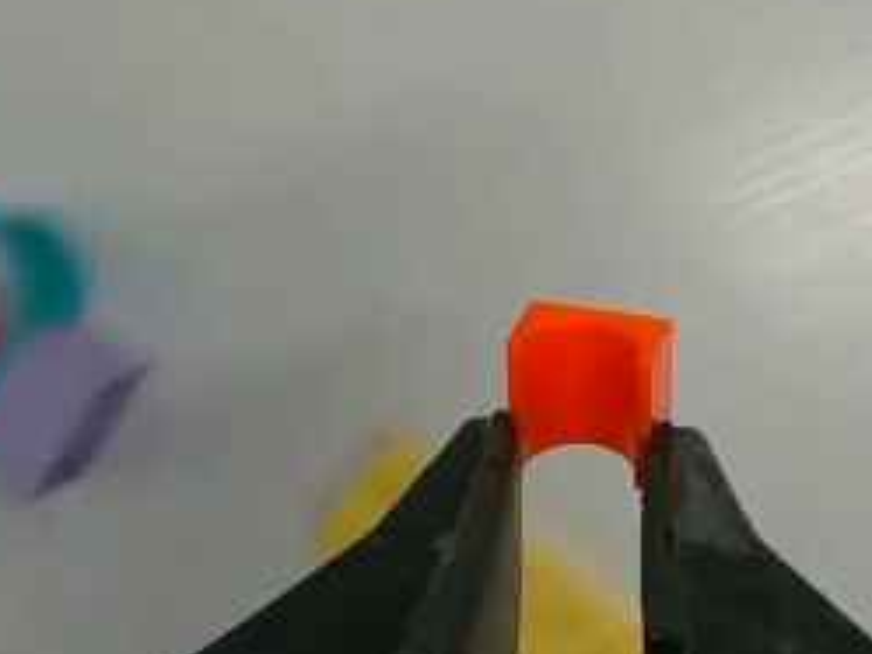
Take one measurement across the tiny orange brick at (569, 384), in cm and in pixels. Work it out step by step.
True size ~ 1.8 cm
Edges: (505, 374), (670, 401)
Apparent size = sqrt((670 - 505)**2 + (401 - 374)**2) = 167 px
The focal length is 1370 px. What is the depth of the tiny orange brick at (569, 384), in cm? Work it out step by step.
Distance = focal length * true size / apparent size = 1370 * 1.8 / 167 = 14.8 cm
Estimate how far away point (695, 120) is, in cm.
30.7
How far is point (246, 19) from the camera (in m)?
0.305
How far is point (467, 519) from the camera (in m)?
0.113
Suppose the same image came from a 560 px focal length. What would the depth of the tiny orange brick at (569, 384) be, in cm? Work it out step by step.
Distance = focal length * true size / apparent size = 560 * 1.8 / 167 = 6.0 cm
